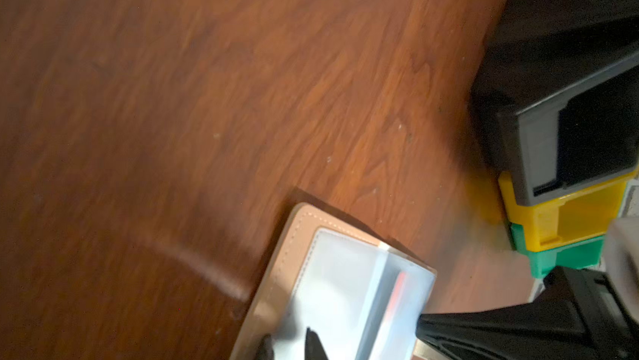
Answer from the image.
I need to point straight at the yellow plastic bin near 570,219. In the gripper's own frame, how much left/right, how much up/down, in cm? Move 29.6 centimetres to the right and 5.5 centimetres down.
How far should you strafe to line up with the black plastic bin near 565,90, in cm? Estimate: 14.1 centimetres to the right.
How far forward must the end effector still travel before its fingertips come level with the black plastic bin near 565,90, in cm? 7.7 centimetres ahead.
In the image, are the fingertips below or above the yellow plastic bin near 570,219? In the image, the fingertips are below the yellow plastic bin near 570,219.
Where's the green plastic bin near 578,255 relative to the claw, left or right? The green plastic bin near 578,255? right.
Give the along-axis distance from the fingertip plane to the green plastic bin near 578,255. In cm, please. Approximately 19.8 centimetres.
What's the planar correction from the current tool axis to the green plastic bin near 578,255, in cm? The sideways and vertical offset from the gripper's axis to the green plastic bin near 578,255 is 37.2 centimetres to the right and 12.5 centimetres down.
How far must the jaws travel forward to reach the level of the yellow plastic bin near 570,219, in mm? Still 167 millimetres.
